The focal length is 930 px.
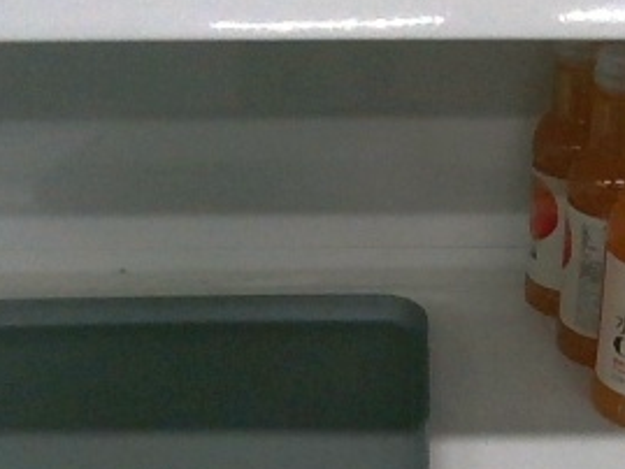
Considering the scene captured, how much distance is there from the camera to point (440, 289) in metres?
0.655

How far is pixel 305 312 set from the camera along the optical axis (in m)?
0.647

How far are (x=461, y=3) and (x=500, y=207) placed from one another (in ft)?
1.298

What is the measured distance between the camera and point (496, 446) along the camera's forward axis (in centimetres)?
50.0

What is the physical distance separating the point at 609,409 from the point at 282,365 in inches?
8.14

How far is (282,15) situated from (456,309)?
1.258ft

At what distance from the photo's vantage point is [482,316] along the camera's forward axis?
2.040 ft

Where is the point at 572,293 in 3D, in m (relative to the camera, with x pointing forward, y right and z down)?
(0.563, 0.163, 0.036)

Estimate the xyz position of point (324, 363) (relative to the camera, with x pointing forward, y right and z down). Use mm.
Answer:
(595, 9, 82)

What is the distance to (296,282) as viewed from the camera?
684mm

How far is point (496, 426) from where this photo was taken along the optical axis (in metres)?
0.517

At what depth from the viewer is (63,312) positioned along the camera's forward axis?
0.672 metres

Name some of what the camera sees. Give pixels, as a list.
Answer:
- tray [108, 430]

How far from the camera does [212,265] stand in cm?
70.4
